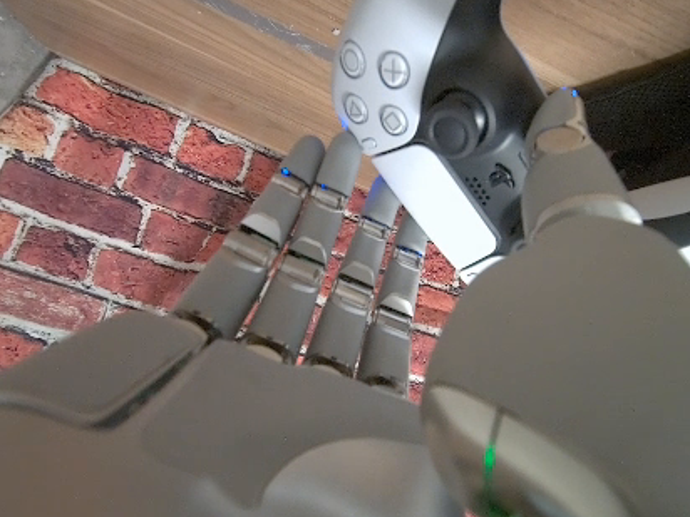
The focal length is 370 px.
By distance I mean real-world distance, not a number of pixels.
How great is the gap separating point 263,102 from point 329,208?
380 millimetres

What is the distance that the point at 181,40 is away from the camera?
0.411 meters

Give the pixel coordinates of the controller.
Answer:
[427,116]

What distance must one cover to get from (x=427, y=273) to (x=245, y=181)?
0.320m

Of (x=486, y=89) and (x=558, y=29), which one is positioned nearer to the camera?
(x=486, y=89)

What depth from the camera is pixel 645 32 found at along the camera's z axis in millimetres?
209

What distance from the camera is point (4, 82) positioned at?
1.742 ft

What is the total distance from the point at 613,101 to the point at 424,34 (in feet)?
0.711

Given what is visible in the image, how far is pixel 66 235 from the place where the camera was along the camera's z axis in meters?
0.564

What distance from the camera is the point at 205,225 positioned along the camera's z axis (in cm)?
60.2

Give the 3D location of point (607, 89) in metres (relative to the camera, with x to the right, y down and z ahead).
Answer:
(0.179, -0.106, 0.245)

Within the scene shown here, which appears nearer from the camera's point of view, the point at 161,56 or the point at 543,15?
the point at 543,15

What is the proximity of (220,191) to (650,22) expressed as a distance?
0.546 metres

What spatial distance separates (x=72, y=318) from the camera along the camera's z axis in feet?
1.848

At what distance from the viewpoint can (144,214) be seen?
58.6cm

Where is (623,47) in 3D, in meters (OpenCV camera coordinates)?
(0.172, -0.120, 0.221)

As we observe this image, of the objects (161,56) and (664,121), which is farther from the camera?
(161,56)

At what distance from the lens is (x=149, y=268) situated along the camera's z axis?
58.5 centimetres
